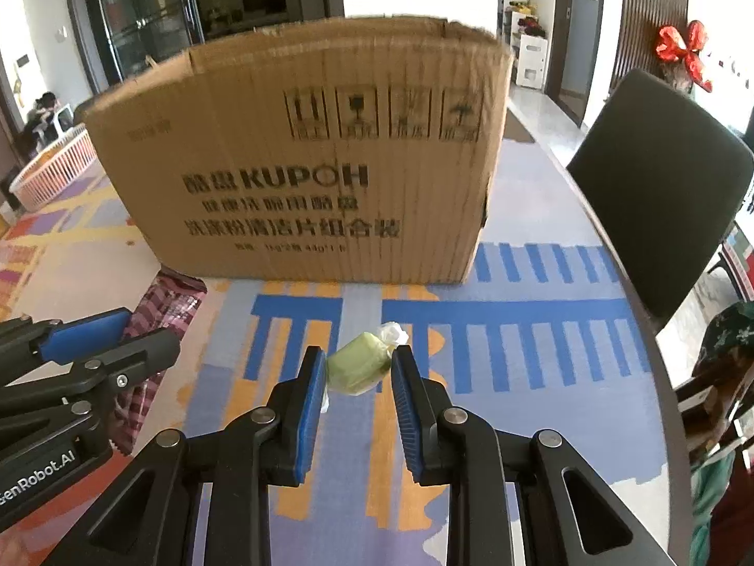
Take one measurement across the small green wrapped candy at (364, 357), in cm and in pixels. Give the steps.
Actual span: about 1.9 cm
Endpoints: (352, 339), (381, 381)
Span in pixels = sqrt((381 - 352)^2 + (381 - 339)^2) = 51 px
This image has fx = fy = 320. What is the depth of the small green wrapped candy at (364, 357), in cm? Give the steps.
Depth = focal length * actual span / span in pixels = 320 * 1.9 / 51 = 11.9 cm
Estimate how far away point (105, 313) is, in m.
0.122
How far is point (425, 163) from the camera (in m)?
0.135
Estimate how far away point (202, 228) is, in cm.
18.2
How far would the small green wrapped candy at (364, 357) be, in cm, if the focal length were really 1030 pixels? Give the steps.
Depth = focal length * actual span / span in pixels = 1030 * 1.9 / 51 = 38.4 cm
